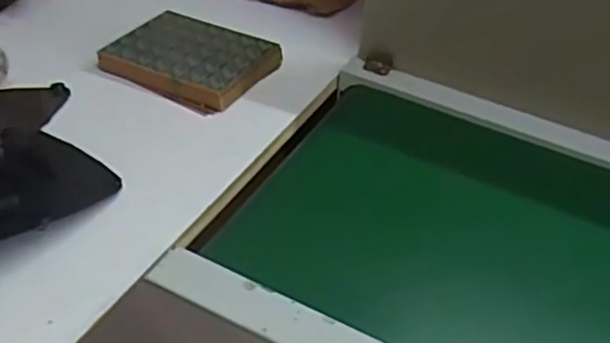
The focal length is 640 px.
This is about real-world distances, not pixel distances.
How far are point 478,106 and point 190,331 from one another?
41.2 centimetres

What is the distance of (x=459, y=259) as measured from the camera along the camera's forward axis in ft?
1.990

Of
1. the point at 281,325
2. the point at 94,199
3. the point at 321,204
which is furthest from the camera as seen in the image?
the point at 321,204

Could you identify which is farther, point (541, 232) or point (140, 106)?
point (140, 106)

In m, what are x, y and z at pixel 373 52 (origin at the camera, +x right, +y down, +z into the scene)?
(0.078, -0.135, 0.724)

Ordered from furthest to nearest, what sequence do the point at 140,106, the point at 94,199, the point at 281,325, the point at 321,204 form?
the point at 140,106
the point at 321,204
the point at 94,199
the point at 281,325

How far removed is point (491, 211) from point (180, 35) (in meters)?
0.395

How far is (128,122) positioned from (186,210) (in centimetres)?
14.0

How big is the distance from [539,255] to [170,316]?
34.8 cm

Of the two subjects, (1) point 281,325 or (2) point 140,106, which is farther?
(2) point 140,106

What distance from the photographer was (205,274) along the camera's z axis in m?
0.478

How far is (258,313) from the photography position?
1.486ft

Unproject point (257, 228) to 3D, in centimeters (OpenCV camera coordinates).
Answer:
(-4.2, 5.0, 56.1)

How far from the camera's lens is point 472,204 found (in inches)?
23.30

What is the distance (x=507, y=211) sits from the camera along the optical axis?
58.5 cm

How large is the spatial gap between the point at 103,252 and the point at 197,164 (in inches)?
5.01

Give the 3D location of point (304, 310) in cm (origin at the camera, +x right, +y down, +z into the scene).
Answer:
(-0.1, 10.0, 45.7)

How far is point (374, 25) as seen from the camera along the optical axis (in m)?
0.706

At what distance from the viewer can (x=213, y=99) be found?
2.132 feet

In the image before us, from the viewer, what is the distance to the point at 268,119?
64.7cm

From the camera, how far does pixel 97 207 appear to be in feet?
1.740

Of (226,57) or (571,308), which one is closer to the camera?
(571,308)

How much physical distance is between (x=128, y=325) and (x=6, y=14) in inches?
21.07
